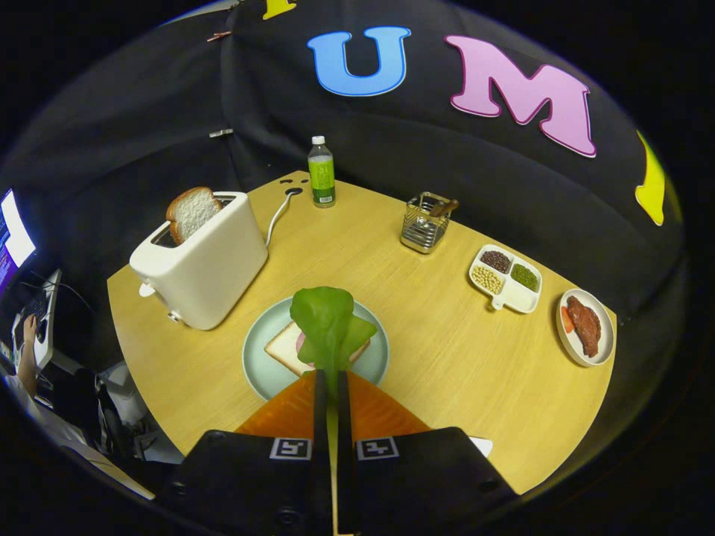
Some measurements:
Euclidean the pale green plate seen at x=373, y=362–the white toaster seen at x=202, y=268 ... 28 cm
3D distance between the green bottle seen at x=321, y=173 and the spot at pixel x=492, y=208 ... 44 cm
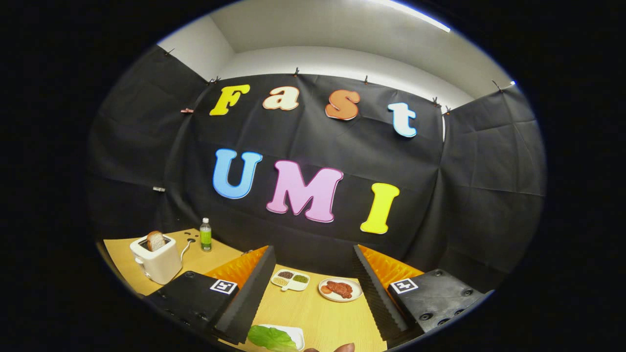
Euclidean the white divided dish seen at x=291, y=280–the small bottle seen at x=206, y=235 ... 49 cm
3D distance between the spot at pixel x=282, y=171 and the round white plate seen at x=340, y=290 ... 71 cm
